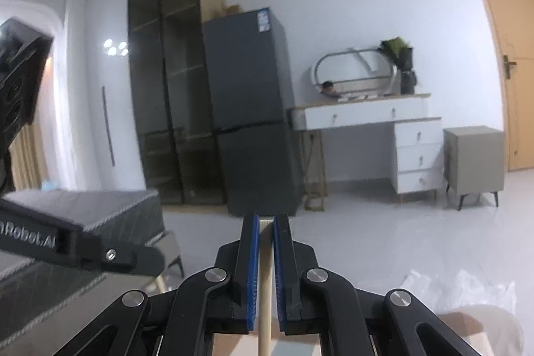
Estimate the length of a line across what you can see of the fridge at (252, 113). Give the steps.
Real size: about 51.6 cm
Edges: (212, 118), (289, 110)
Apparent size = sqrt((289 - 212)^2 + (118 - 110)^2) = 77 px
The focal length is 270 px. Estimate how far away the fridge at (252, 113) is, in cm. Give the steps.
Distance = focal length * real size / apparent size = 270 * 51.6 / 77 = 180.9 cm
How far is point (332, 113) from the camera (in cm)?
163.5
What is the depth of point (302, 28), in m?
2.035
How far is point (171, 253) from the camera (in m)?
1.079
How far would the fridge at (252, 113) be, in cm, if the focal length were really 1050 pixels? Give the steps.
Distance = focal length * real size / apparent size = 1050 * 51.6 / 77 = 703.6 cm
